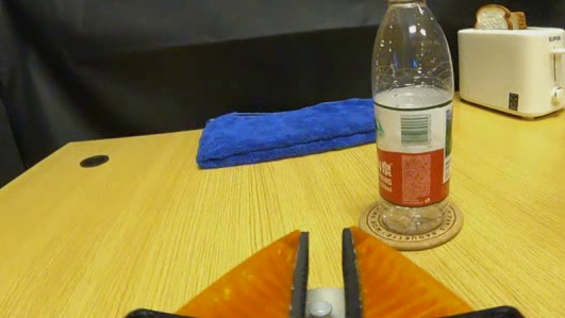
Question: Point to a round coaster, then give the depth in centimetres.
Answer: (412, 240), 25 centimeters

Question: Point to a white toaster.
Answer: (511, 70)

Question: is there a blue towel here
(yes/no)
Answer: Yes

